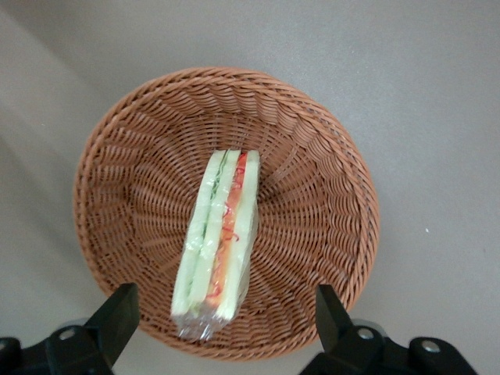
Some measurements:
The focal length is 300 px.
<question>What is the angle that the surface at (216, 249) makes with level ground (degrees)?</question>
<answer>approx. 43°</answer>
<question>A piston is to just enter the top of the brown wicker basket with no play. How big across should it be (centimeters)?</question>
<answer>approx. 27.3 centimetres</answer>
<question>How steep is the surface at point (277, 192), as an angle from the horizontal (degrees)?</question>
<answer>approx. 2°</answer>
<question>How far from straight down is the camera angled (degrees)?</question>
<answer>approx. 16°</answer>
